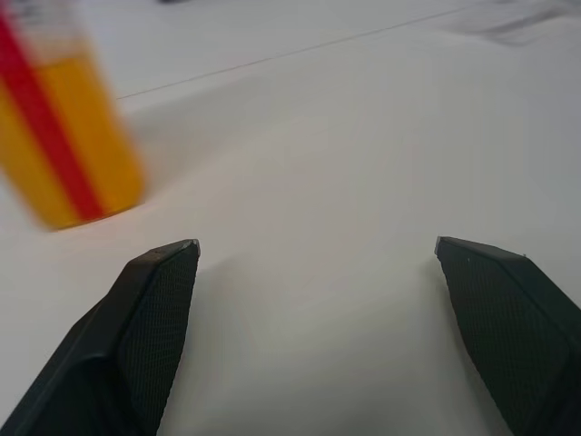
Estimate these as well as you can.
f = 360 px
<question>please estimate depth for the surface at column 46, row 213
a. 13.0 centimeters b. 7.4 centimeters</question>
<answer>a</answer>
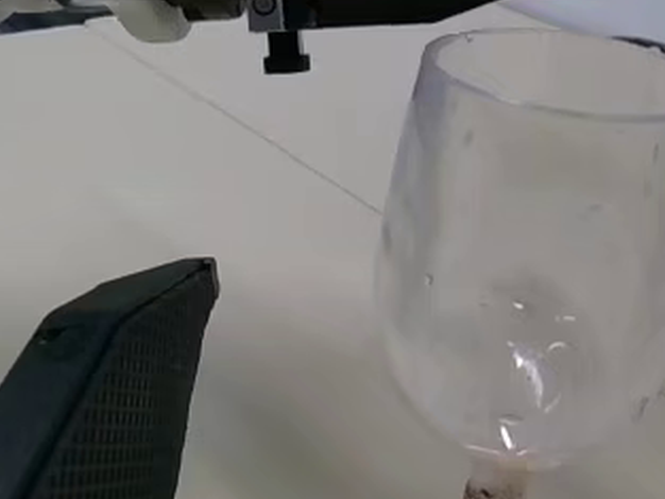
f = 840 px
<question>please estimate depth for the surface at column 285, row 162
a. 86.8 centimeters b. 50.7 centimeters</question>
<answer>b</answer>
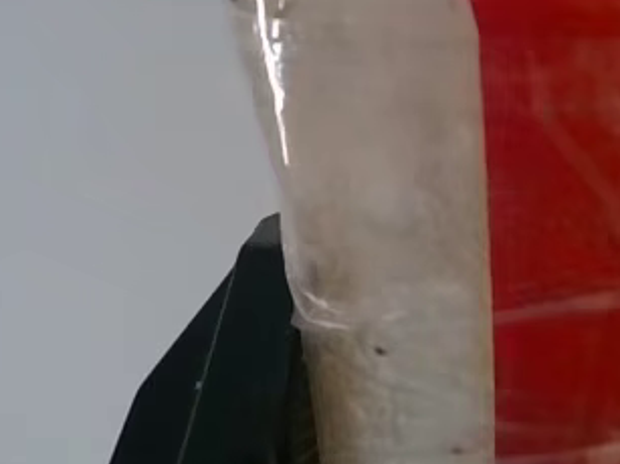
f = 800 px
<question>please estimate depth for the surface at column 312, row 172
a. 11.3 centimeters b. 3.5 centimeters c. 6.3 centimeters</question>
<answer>c</answer>
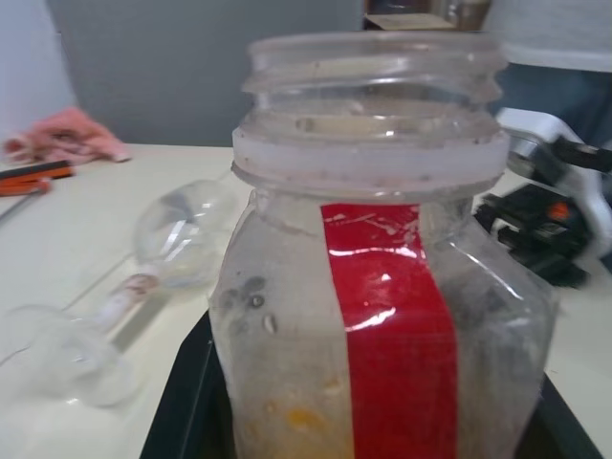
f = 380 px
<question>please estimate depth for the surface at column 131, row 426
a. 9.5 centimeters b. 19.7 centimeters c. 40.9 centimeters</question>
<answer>b</answer>
